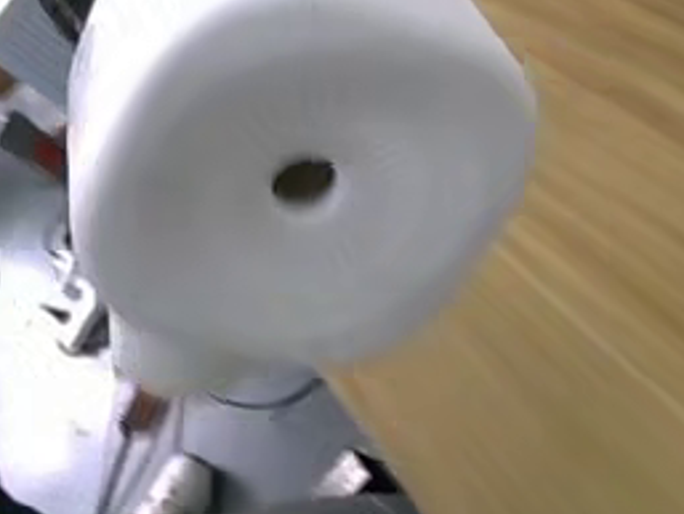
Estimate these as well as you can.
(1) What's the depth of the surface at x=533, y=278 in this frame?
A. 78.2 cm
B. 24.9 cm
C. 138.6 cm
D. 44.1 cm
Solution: D
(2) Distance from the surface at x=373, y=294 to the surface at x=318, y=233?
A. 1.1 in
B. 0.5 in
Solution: B
